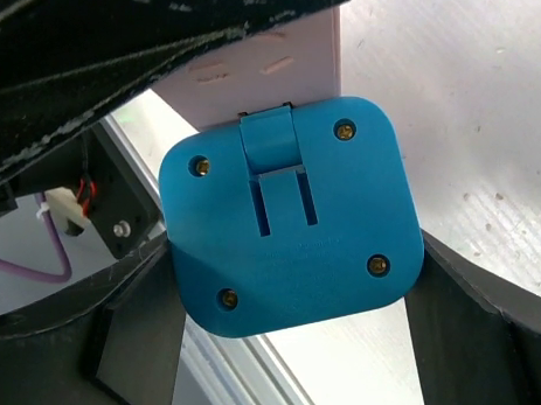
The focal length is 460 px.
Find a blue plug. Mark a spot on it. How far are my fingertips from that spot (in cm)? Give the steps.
Where the fingertips would meet: pixel (298, 236), depth ≈ 14.9 cm
Blue plug: pixel (288, 221), depth ≈ 11.7 cm
Ahead = object depth - fingertip depth = 11.7 - 14.9 = -3.2 cm
Right of the fingertips ≈ -0.2 cm
Down from the fingertips ≈ -0.8 cm
Straight-line distance = sqrt(ahead^2 + right^2 + down^2) = sqrt((-3.2)^2 + (-0.2)^2 + (-0.8)^2) = 3.3 cm
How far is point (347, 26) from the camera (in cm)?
23.7
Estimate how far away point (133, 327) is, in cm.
9.4
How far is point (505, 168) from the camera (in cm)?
21.1
